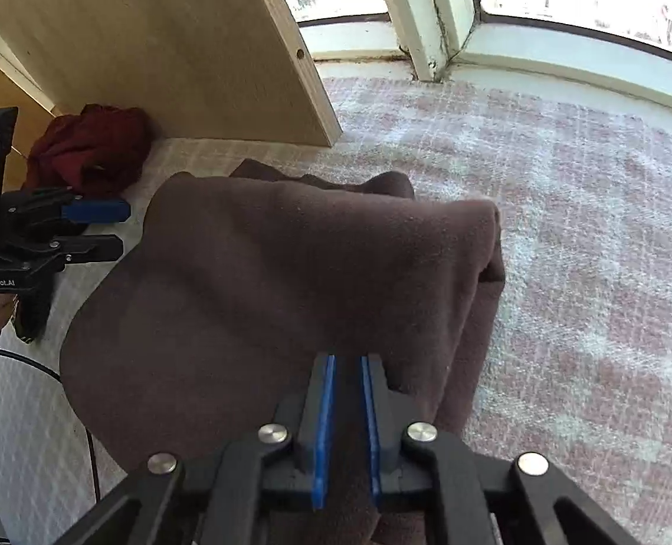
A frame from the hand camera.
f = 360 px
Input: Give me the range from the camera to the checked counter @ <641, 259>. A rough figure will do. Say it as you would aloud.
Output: Six inches
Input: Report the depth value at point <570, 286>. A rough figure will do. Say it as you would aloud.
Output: Six inches
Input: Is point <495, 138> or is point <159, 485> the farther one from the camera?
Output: Point <495, 138>
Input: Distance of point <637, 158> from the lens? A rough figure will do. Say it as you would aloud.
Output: Six inches
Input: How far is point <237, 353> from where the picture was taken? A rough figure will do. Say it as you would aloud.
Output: Seven inches
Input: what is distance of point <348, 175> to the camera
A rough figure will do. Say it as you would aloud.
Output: Ten inches
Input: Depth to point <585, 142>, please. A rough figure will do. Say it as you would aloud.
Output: Seven inches
